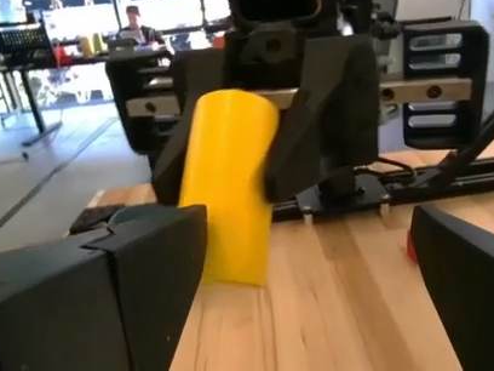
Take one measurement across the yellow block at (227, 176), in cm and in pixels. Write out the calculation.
True span: about 5.8 cm
Opposite edges: (218, 281), (236, 90)
Span in pixels = sqrt((236 - 218)^2 + (281 - 90)^2) = 192 px
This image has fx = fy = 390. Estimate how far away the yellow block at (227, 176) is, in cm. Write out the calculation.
Depth = focal length * true span / span in pixels = 390 * 5.8 / 192 = 11.8 cm
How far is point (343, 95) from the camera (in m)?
0.14
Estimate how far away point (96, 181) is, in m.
2.88
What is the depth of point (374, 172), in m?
0.60
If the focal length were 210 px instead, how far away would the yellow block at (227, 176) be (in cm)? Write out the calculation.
Depth = focal length * true span / span in pixels = 210 * 5.8 / 192 = 6.3 cm
